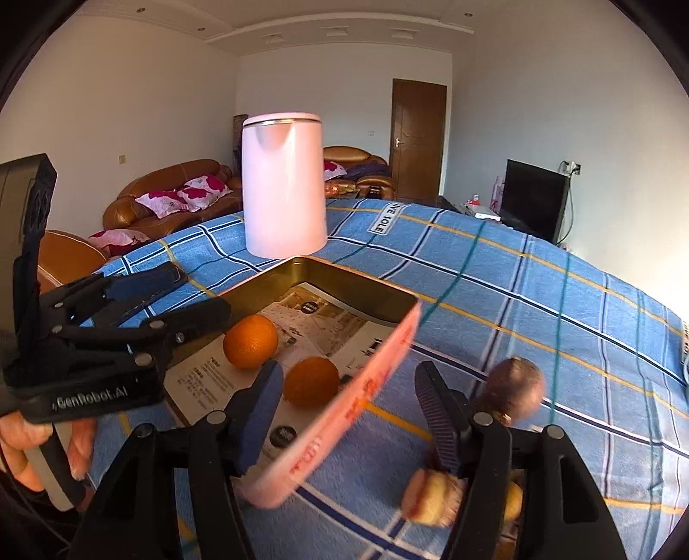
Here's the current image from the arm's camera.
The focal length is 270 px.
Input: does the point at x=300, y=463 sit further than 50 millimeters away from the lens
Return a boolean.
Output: True
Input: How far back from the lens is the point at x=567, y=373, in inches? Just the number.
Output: 7.6
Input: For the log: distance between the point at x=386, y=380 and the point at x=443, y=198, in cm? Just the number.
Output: 455.5
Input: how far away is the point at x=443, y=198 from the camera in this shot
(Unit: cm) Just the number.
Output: 409.4
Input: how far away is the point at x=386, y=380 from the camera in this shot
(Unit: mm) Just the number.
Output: 206
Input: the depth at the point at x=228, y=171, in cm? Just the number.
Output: 314.1
